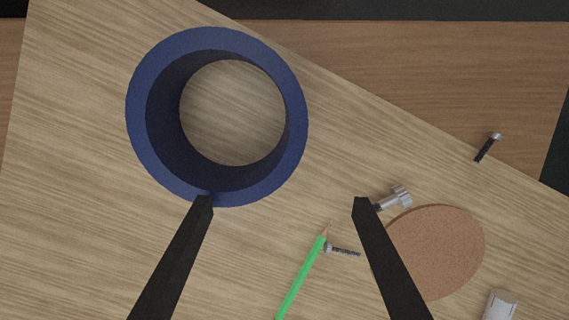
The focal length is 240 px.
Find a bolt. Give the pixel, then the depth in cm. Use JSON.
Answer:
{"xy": [329, 247], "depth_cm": 20.1}

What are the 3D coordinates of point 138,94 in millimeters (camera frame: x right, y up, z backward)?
(-74, 33, -122)

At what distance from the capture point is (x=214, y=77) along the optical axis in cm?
16.6

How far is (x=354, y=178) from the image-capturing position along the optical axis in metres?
0.193

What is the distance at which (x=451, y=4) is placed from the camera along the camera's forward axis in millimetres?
978

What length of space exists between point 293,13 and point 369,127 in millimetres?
960

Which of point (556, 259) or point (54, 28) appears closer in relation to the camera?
point (54, 28)

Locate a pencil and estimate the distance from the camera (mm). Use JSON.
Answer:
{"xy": [303, 272], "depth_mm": 209}

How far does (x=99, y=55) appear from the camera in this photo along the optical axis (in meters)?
0.159

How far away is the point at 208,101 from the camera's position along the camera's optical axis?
0.171m

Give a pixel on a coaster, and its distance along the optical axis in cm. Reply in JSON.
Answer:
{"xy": [437, 247], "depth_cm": 21.1}

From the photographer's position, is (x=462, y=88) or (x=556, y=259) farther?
(x=556, y=259)

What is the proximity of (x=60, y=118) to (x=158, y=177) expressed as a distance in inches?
3.99

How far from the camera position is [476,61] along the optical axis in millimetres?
174

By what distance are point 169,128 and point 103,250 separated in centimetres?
13.2

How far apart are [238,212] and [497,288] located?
25.8 centimetres

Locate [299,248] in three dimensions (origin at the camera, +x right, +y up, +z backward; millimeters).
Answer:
(13, -77, -210)

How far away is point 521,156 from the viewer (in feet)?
0.647

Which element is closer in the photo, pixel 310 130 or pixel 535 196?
pixel 310 130

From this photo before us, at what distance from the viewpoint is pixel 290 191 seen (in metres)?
0.194
